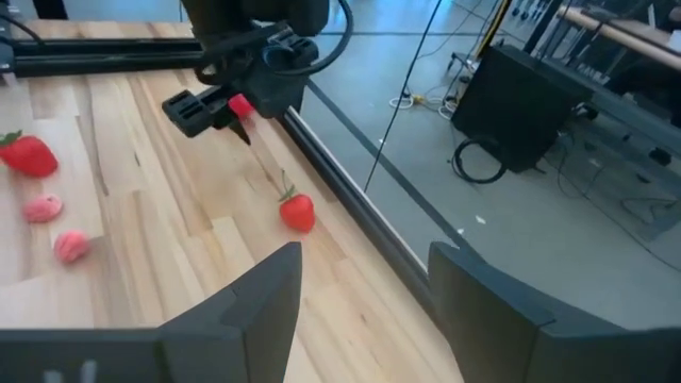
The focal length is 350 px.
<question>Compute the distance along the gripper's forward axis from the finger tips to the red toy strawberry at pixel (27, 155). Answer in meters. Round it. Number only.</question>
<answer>0.24</answer>
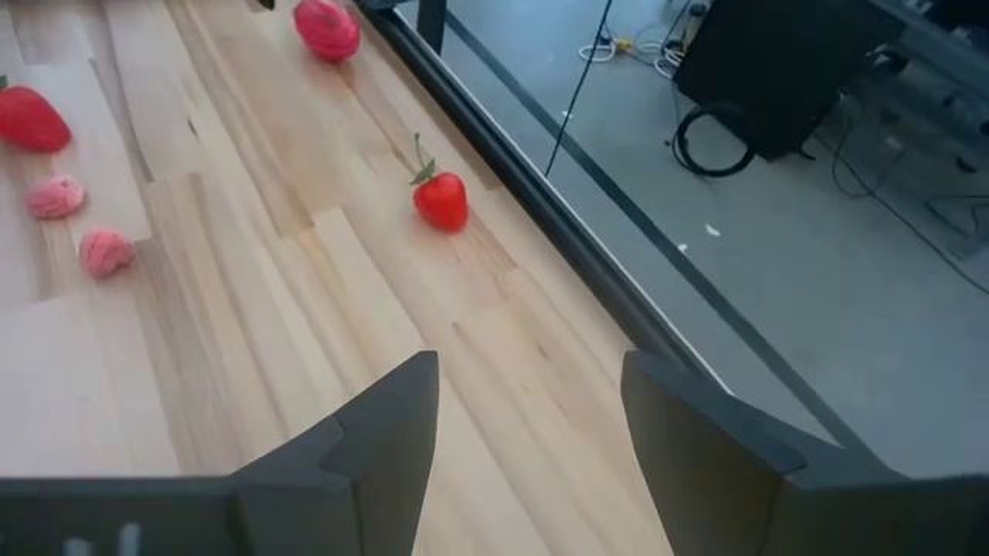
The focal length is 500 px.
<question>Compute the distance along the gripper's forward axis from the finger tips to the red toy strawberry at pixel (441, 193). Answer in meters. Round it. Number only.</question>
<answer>0.26</answer>
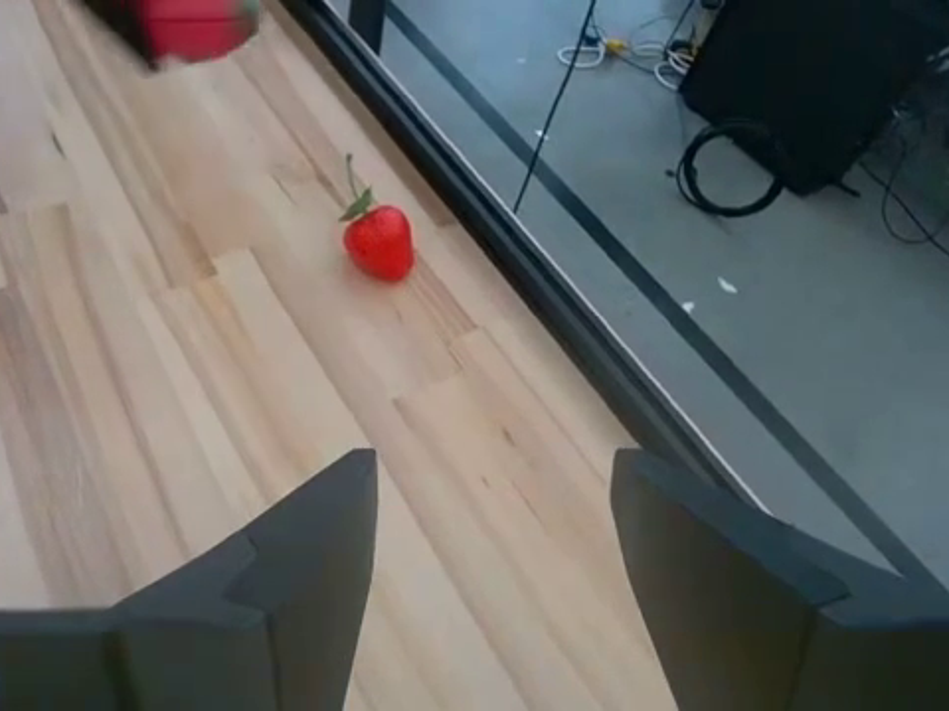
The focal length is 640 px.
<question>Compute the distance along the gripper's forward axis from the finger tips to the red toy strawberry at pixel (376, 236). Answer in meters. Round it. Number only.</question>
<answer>0.26</answer>
